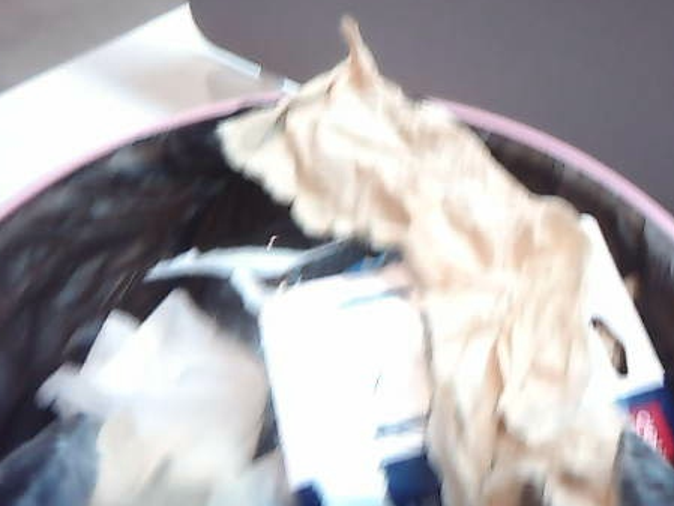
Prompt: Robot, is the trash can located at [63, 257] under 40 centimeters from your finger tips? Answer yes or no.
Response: yes

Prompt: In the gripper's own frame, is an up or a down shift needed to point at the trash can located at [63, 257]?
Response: down

